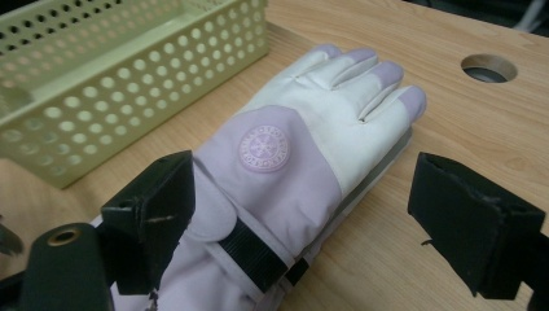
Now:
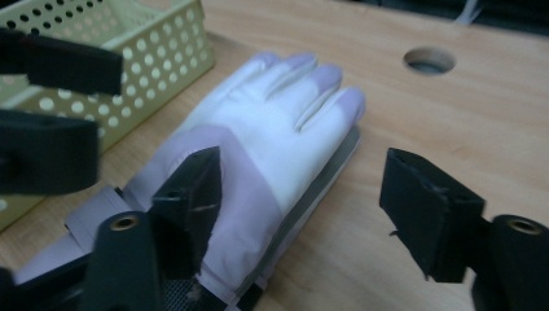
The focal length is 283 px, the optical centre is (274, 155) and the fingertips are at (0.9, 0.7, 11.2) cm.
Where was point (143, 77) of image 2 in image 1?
[205, 57]
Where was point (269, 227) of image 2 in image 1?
[330, 206]
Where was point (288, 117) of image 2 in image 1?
[352, 107]
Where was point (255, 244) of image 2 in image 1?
[316, 219]
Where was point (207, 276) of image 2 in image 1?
[273, 240]
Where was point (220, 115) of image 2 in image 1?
[288, 98]
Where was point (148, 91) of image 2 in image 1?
[207, 71]
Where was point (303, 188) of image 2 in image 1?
[363, 174]
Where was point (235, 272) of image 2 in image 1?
[296, 242]
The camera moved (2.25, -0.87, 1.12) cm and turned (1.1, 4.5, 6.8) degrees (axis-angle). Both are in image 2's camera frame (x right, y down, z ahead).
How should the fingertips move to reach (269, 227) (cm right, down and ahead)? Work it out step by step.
Same point in image 1: (330, 206)
Lens distortion: small
Corrected for the turn = (330, 206) rotated by (-1.1, -4.5, -6.8) degrees = (313, 205)
Disparity in x = 313 - 269 = 44 px
Pixels from centre = 313 - 274 = 39 px
Depth = (focal length · move right - pixels from centre · move ahead) / disparity = (283 · 2.25 - 39 · 1.12) / 44 = (636.75 - 43.68) / 44 = 593.07 / 44 = 13.5 cm
Right of the camera = (x - centre x) · depth / focal length = (269 - 274) · 13.5 / 283 = -0.2 cm
Down from the camera = (y - centre y) · depth / focal length = (227 - 155) · 13.5 / 283 = 3.4 cm
From the fingertips = (right, down, depth) - fingertips = (-0.2, 3.4, 13.5) - (0.9, 0.7, 11.2) = (-1.1, 2.7, 2.3) cm
Would closing now pinch that exact spot? no
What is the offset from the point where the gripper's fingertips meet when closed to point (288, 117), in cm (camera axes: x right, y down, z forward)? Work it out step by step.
Same point in image 1: (352, 107)
Lens distortion: small
Corrected for the turn = (352, 107) rotated by (-1.1, -4.5, -6.8) degrees = (323, 106)
Disparity in x = 323 - 288 = 35 px
Pixels from centre = 323 - 274 = 49 px
Depth = (focal length · move right - pixels from centre · move ahead) / disparity = (283 · 2.25 - 49 · 1.12) / 35 = (636.75 - 54.88) / 35 = 581.87 / 35 = 16.6 cm
Right of the camera = (x - centre x) · depth / focal length = (288 - 274) · 16.6 / 283 = 0.8 cm
Down from the camera = (y - centre y) · depth / focal length = (117 - 155) · 16.6 / 283 = -2.2 cm
From the fingertips = (right, down, depth) - fingertips = (0.8, -2.2, 16.6) - (0.9, 0.7, 11.2) = (-0.1, -2.9, 5.4) cm
Would closing now pinch that exact spot? no
